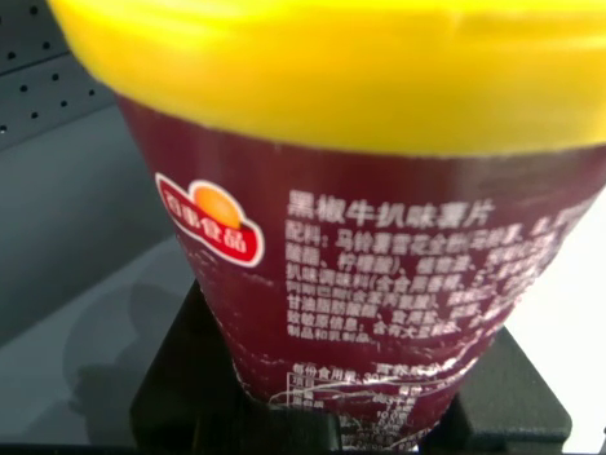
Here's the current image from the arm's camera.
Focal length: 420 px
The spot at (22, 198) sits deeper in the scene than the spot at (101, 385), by 7 cm.
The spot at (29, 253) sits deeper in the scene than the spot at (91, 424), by 6 cm.
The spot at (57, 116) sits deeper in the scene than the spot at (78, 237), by 6 cm.
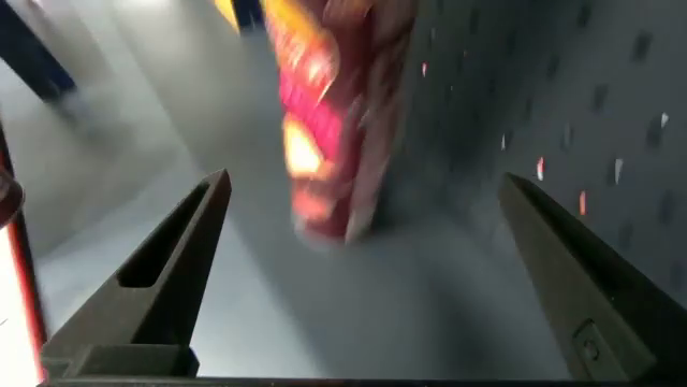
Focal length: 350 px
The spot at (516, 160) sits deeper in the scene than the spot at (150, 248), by 12 cm.
